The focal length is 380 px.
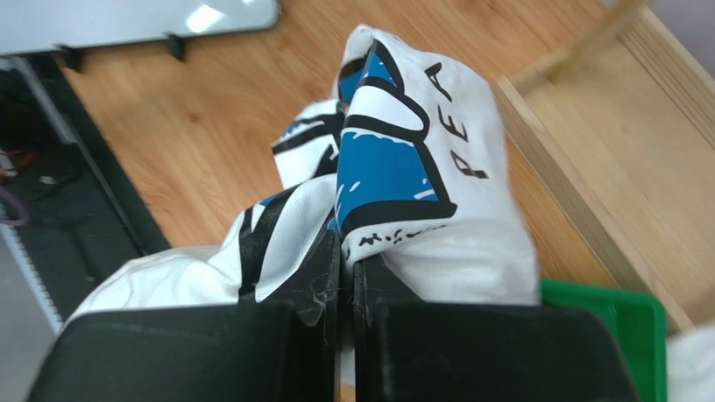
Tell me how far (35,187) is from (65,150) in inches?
2.44

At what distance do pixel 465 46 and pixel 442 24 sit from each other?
4.8 cm

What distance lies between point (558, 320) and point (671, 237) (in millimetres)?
584

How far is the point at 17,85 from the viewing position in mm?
533

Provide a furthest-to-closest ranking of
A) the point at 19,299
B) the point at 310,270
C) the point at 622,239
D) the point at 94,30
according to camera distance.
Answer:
the point at 94,30 > the point at 19,299 > the point at 622,239 > the point at 310,270

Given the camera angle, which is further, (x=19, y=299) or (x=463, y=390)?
(x=19, y=299)

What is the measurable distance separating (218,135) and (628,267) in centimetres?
53.6

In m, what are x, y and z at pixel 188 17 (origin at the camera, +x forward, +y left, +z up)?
(0.510, 0.232, 0.253)

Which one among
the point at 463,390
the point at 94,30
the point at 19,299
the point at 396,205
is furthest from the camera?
the point at 94,30

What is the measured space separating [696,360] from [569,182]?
223 mm

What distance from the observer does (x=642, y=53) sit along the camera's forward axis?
20.57 inches

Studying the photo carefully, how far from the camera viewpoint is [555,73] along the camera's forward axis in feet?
1.661

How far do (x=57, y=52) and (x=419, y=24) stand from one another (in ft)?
1.664

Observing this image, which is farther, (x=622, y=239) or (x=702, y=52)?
(x=702, y=52)

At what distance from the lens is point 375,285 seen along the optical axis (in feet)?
0.301

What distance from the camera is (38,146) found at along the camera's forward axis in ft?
1.674

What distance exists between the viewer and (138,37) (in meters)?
0.513

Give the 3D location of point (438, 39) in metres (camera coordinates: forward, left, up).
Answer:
(0.547, -0.118, 0.235)

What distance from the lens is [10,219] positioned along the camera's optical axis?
1.604ft

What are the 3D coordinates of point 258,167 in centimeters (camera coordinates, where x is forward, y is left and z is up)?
(50.7, 13.3, 4.5)

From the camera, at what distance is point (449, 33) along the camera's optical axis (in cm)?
54.8

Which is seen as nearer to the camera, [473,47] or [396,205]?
[396,205]

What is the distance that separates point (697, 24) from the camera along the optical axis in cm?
48.1
